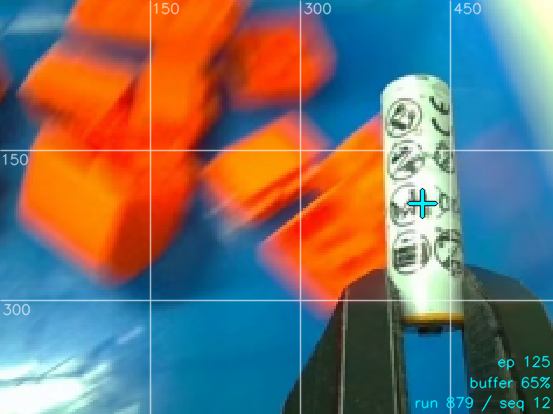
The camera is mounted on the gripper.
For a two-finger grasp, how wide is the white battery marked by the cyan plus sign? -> about 0.014 meters
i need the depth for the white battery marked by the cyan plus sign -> about 0.100 meters
